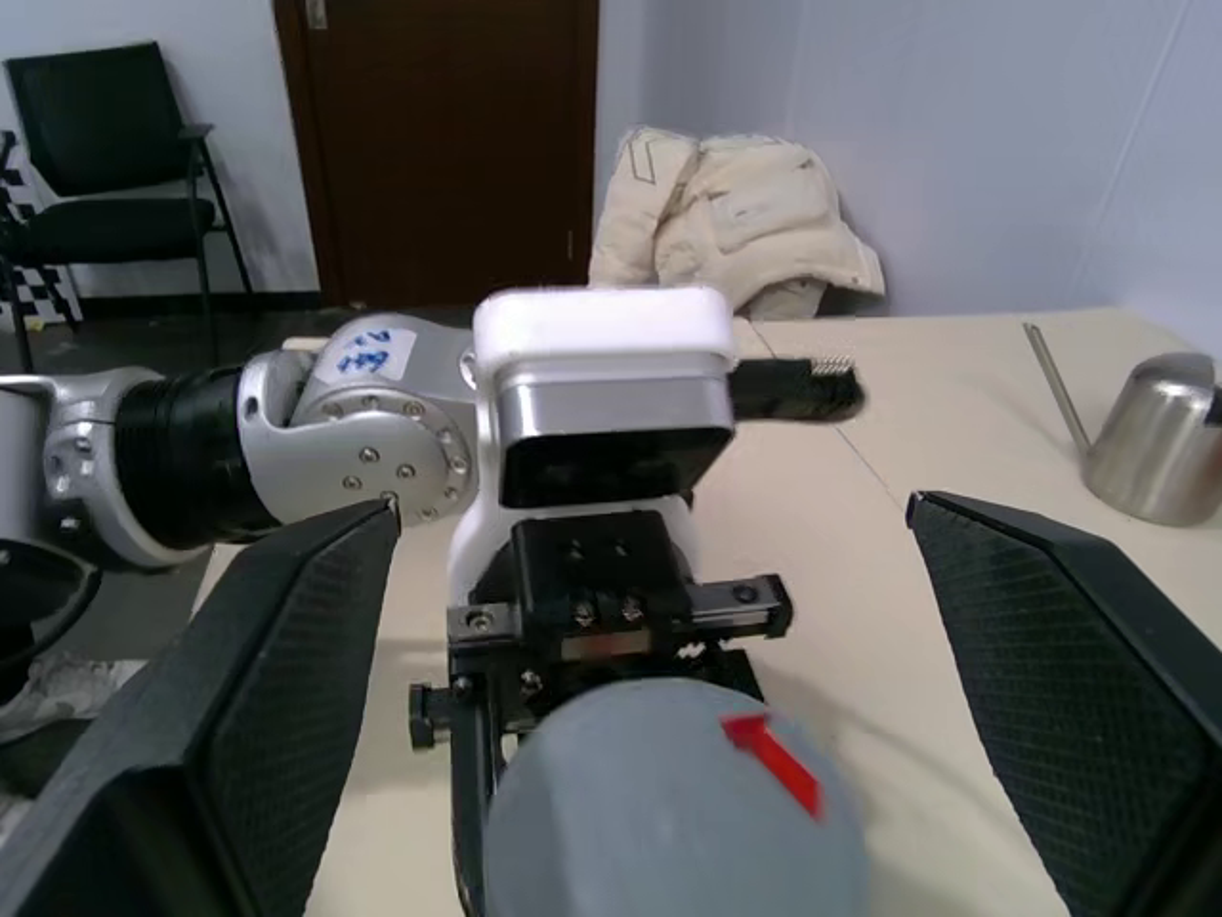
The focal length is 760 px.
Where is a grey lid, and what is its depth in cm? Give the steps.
Position in the image: (631, 812)
Endpoints: (495, 798), (850, 798)
Size in the image = 850 - 495 = 355 px
Real size ≈ 4.9 cm
Distance = focal length × real size / size in the image = 760 × 4.9 / 355 = 10.5 cm
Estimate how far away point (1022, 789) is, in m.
0.078
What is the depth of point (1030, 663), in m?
0.077
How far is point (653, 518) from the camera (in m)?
0.165
